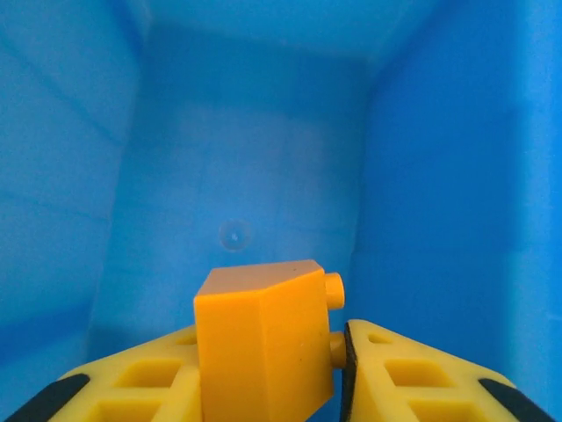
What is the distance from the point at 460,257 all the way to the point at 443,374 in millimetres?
52

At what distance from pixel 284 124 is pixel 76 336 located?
0.474ft

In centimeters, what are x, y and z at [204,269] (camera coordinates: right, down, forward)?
(-3.7, 3.0, 17.7)

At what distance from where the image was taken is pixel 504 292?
0.291 ft

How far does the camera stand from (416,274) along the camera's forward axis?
13.1 centimetres

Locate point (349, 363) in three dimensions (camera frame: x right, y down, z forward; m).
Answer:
(0.016, 0.034, 0.077)

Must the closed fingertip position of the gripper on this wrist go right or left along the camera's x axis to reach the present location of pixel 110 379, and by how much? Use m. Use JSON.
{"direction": "left", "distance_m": 0.031}

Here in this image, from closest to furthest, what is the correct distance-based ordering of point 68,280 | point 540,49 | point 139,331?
point 540,49, point 68,280, point 139,331

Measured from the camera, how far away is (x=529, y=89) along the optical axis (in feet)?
0.289

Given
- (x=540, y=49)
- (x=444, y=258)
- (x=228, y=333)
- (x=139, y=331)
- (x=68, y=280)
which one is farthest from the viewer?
(x=139, y=331)

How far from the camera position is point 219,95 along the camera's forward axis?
0.621 ft

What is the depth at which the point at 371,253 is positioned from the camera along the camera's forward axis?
169 millimetres

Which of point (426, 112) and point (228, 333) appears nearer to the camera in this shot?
point (228, 333)

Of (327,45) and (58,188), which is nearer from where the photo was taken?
(58,188)

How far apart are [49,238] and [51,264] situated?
10mm

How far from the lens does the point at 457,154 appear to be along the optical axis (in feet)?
0.376

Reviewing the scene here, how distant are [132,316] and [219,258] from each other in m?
0.051

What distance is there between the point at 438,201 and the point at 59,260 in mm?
141

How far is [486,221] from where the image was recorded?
0.098m

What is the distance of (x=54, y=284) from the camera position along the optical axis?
128 mm

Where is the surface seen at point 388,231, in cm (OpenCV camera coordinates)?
(5.1, 0.9, 15.7)

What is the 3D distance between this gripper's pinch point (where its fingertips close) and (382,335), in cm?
2.7

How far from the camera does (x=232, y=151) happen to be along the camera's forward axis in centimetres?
18.6

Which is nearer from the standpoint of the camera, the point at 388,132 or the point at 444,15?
the point at 444,15

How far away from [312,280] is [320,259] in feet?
0.354

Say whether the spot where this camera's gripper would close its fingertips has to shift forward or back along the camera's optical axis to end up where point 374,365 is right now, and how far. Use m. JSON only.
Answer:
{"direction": "back", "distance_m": 0.026}

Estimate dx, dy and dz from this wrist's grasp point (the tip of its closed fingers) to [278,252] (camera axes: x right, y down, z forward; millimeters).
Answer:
(0, -13, 89)
